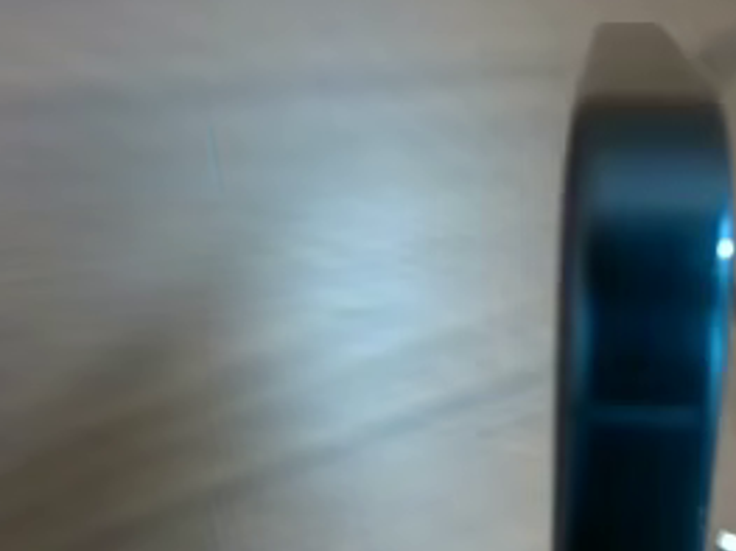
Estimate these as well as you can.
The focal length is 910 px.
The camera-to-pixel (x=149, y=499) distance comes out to 32.6 cm.
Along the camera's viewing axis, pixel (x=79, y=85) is 33.7 cm out.
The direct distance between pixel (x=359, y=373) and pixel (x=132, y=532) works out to 9.3 cm.
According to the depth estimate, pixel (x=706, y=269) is 5.1 cm from the camera.
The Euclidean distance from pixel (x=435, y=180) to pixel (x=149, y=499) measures 15.3 cm.
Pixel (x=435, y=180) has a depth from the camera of 35.6 cm.
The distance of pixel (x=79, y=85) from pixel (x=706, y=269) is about 31.4 cm.
